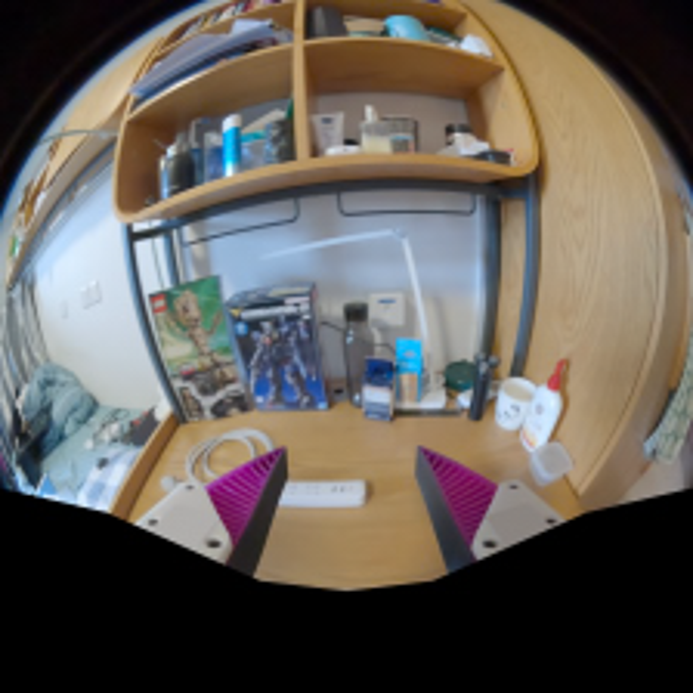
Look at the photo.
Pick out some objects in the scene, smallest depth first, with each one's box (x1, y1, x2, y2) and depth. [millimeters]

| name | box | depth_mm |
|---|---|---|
| white glue bottle | [223, 114, 241, 176] | 321 |
| clear plastic container | [204, 133, 223, 183] | 336 |
| clear plastic container | [241, 133, 266, 170] | 360 |
| clear plastic container | [529, 442, 572, 486] | 360 |
| white glue bottle | [520, 359, 566, 452] | 395 |
| white power strip | [278, 480, 365, 507] | 411 |
| white mug | [495, 377, 535, 430] | 484 |
| Gundam model box | [226, 282, 328, 411] | 562 |
| Groot LEGO box | [148, 275, 248, 421] | 562 |
| small blue box | [362, 356, 396, 421] | 573 |
| small blue box | [396, 337, 424, 402] | 574 |
| clear water bottle | [343, 303, 374, 408] | 594 |
| white desk lamp | [260, 229, 446, 411] | 632 |

